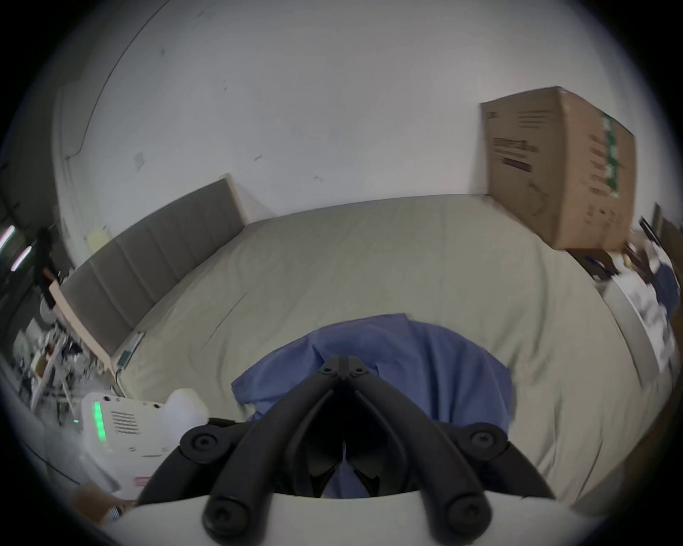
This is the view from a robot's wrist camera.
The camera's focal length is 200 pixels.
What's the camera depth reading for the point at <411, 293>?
15.4 in.
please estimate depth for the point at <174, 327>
18.3 in.
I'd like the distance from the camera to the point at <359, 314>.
14.9 in.
